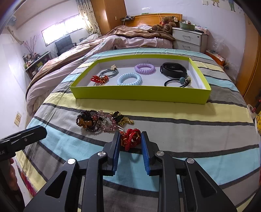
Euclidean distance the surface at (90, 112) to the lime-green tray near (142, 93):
96 millimeters
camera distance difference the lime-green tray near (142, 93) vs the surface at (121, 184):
70 millimeters
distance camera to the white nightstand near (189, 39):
802 millimeters
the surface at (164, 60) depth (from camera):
240 millimeters
